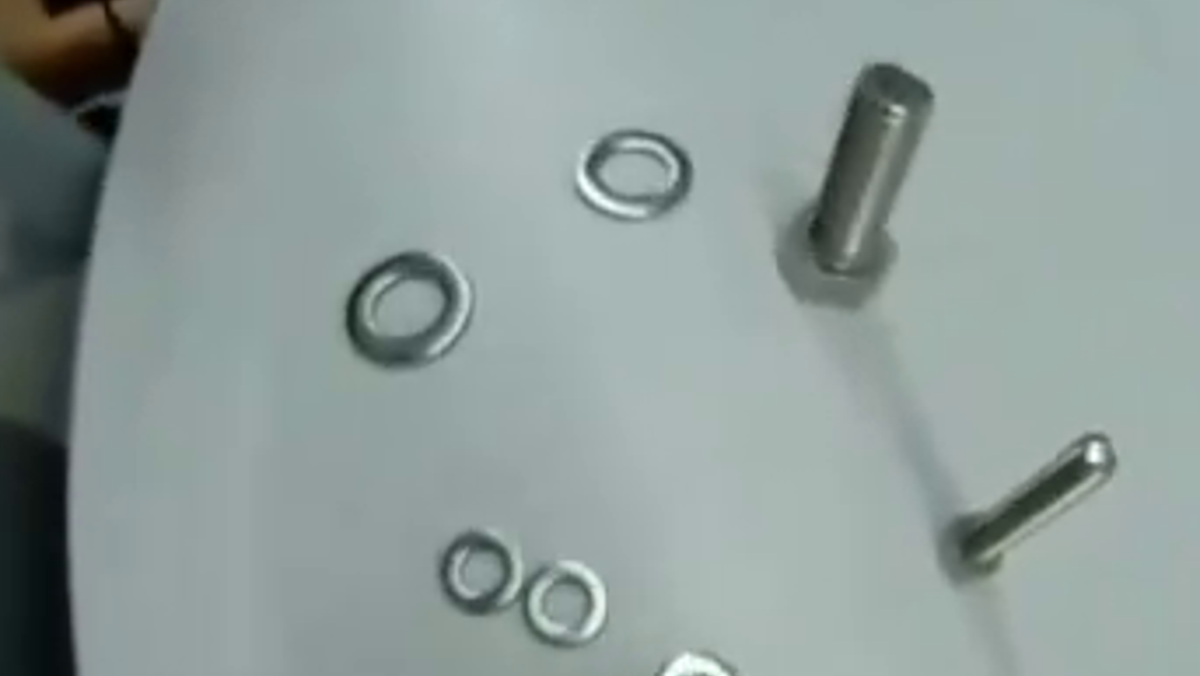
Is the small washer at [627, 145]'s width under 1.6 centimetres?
no
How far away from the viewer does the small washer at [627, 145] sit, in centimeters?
22.6
